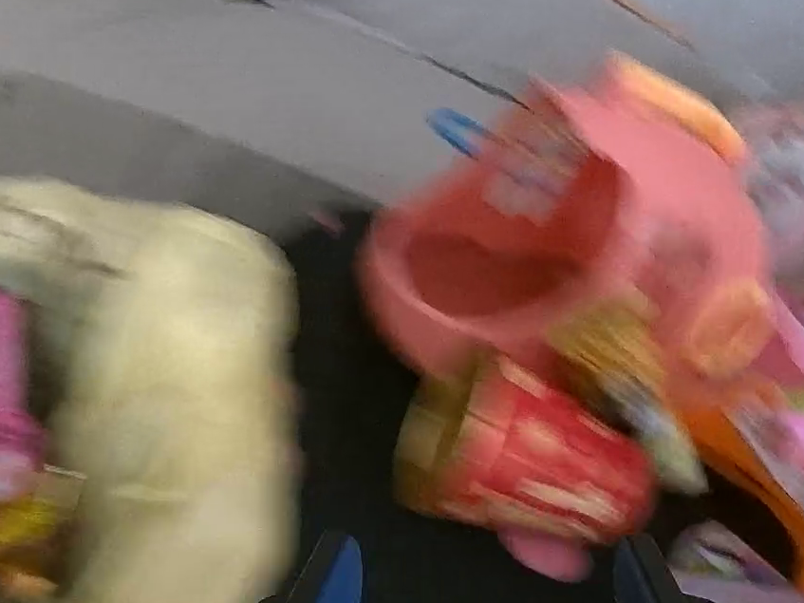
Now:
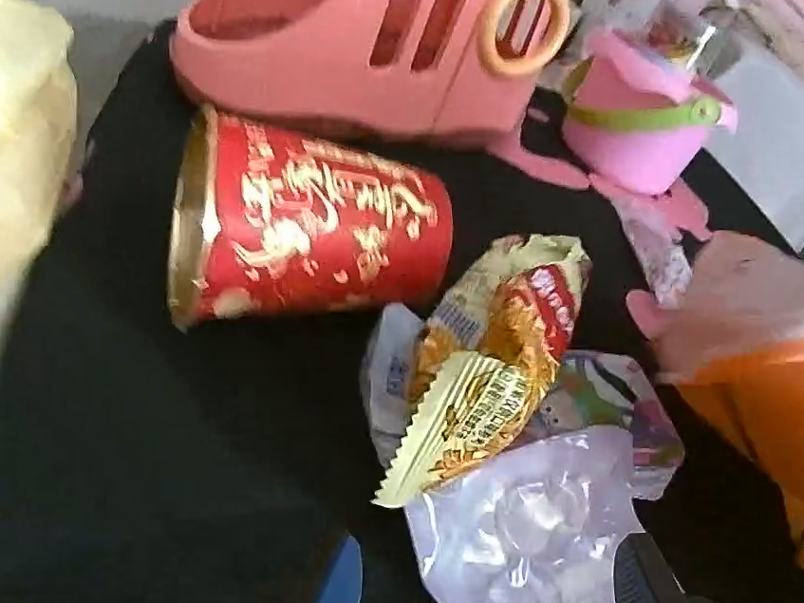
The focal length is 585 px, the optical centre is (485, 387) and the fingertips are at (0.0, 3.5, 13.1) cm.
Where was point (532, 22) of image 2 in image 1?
[738, 323]
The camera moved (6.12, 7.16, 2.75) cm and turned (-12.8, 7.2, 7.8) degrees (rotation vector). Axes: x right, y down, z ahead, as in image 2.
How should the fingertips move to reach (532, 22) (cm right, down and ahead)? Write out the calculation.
Same point in image 1: (738, 323)
Lens distortion: too large to triangulate
Estimated depth ≈ 25.6 cm
Right of the camera ≈ 2.4 cm
Down from the camera ≈ -18.7 cm
Offset = (right, down, depth) − fingertips = (2.4, -18.7, 25.6) − (0.0, 3.5, 13.1) = (2.4, -22.2, 12.5) cm
Between the fingers? no
